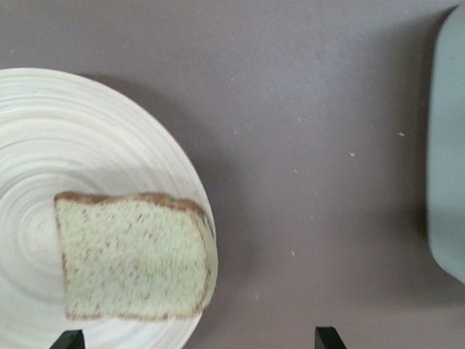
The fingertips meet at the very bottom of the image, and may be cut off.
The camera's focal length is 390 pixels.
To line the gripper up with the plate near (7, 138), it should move 18.3 centimeters to the left and 8.7 centimeters up.
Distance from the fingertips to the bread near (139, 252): 18.6 centimeters.
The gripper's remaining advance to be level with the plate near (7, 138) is 19.5 centimeters.
